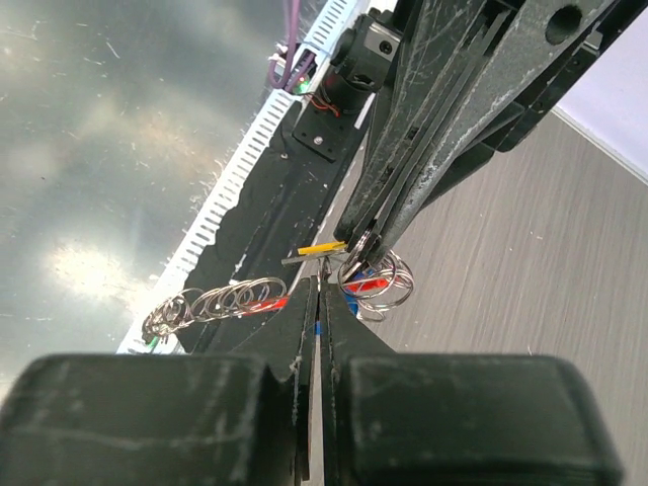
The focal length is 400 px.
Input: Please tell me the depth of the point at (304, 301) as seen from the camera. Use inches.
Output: About 4.7 in from the camera.
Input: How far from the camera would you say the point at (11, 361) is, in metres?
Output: Around 0.375 m.
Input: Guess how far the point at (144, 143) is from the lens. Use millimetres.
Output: The depth is 454 mm.
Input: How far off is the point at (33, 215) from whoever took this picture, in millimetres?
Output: That's 404 mm.
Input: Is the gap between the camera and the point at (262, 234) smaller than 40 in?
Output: Yes
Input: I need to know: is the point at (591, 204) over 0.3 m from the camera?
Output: Yes
